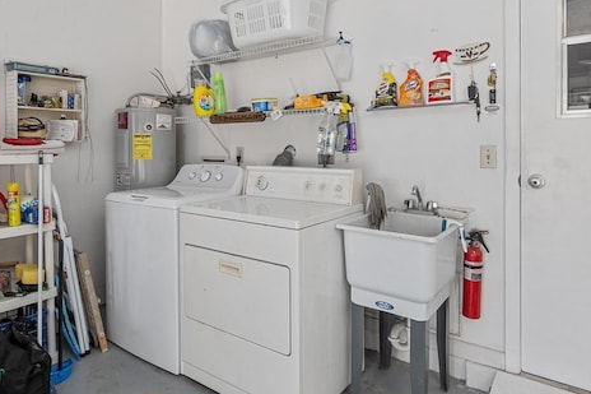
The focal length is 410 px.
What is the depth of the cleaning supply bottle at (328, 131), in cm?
245.9
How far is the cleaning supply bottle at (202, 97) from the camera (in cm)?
274.2
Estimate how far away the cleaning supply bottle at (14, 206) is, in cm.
214.3
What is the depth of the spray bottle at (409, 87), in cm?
221.1
